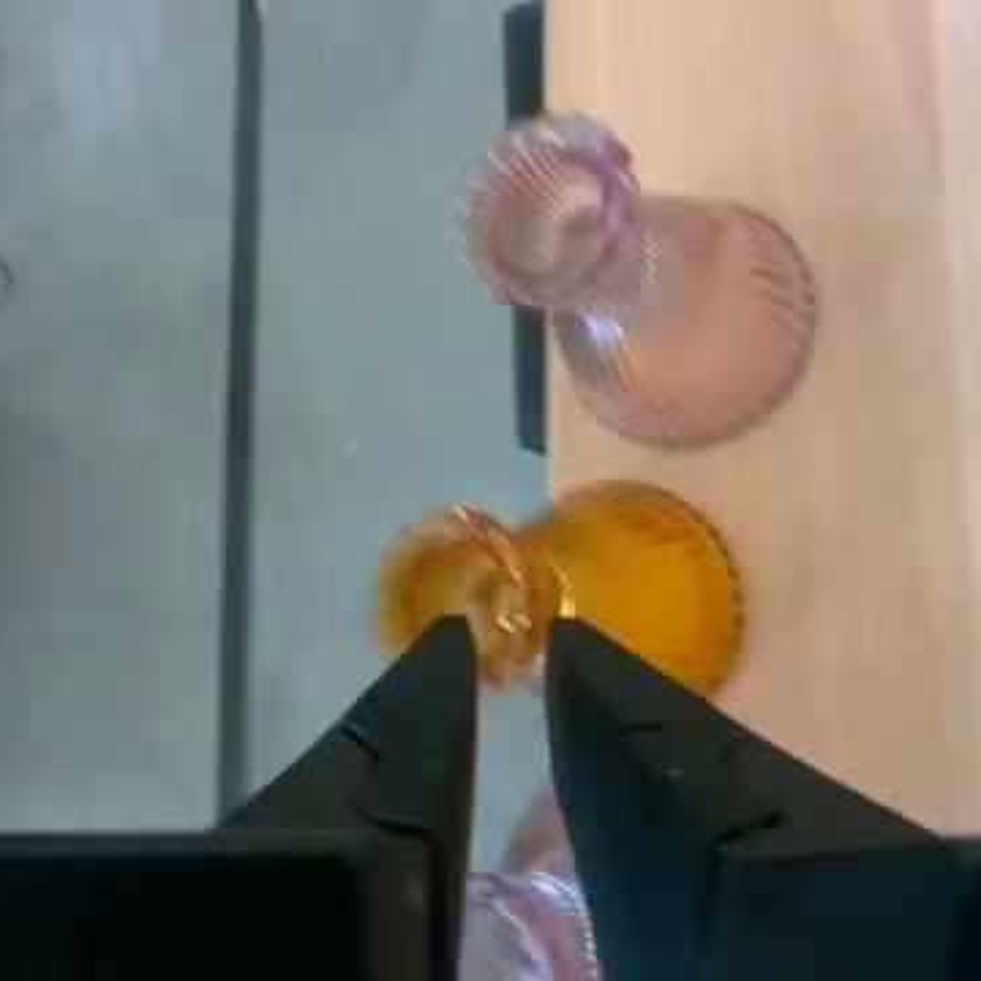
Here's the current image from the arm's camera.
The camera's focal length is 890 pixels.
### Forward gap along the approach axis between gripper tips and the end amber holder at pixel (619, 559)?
95 millimeters

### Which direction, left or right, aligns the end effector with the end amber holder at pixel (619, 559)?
right

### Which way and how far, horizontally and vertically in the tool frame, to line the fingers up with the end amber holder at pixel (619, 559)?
right 34 millimeters, down 29 millimeters

